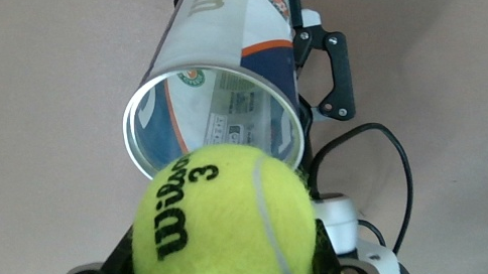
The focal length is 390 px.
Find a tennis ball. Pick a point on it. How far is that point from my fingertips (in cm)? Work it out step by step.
Where the fingertips would meet: pixel (227, 235), depth ≈ 16.4 cm
Tennis ball: pixel (225, 227), depth ≈ 11.5 cm
Forward = object depth - fingertip depth = 11.5 - 16.4 = -4.9 cm
Right of the fingertips ≈ 0.3 cm
Down from the fingertips ≈ -2.0 cm
Distance = √(forward² + right² + down²) = √((-4.9)² + 0.3² + (-2.0)²) = 5.3 cm
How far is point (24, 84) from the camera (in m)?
0.402
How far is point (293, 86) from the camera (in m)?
0.173
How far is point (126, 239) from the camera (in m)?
0.135
